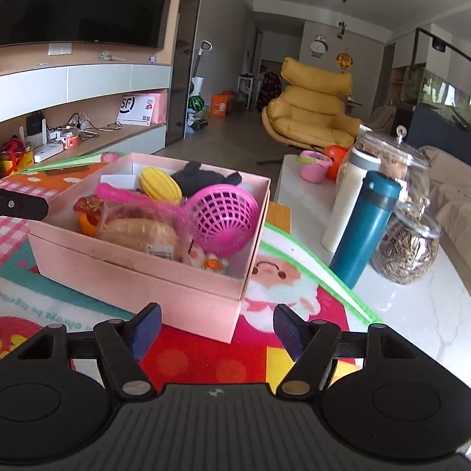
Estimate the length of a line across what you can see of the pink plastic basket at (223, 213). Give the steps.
Real span ~ 6.7 cm
Edges: (214, 185), (236, 252)
Apparent span = sqrt((236 - 214)**2 + (252 - 185)**2) = 71 px
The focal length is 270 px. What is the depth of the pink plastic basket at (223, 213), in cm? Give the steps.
Distance = focal length * real span / apparent span = 270 * 6.7 / 71 = 25.5 cm
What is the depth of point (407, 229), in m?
0.44
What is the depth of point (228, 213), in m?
0.25
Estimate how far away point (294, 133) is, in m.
1.62
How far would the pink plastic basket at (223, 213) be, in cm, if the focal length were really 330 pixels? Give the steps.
Distance = focal length * real span / apparent span = 330 * 6.7 / 71 = 31.1 cm
